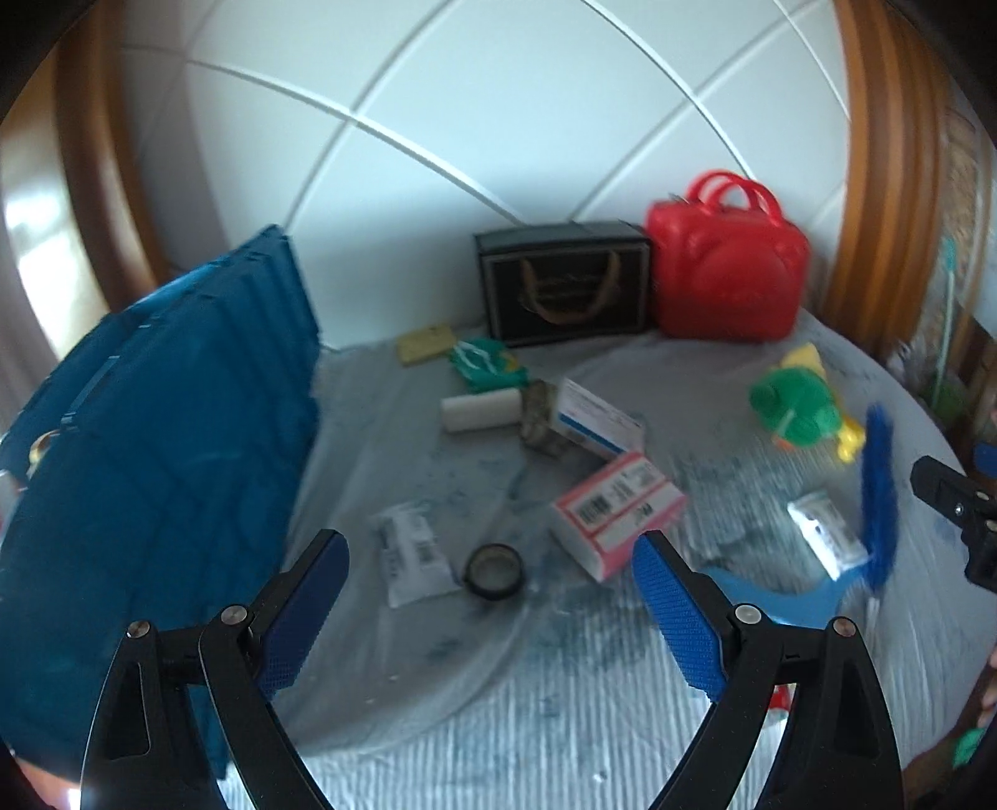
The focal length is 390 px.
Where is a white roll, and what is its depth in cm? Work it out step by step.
Location: (480, 410)
Endpoints: (441, 417), (522, 405)
Size in pixels = sqrt((522 - 441)^2 + (417 - 405)^2) = 82 px
True size ≈ 10.4 cm
Distance from the camera = focal length * true size / size in pixels = 390 * 10.4 / 82 = 49.5 cm
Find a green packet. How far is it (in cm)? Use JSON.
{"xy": [483, 365], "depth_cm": 55.9}
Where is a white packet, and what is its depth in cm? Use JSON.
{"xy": [410, 554], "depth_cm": 36.4}
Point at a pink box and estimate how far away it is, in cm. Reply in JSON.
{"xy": [616, 510], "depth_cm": 32.7}
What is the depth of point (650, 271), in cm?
55.1
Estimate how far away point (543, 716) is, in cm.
25.3
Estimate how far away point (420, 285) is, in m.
0.673
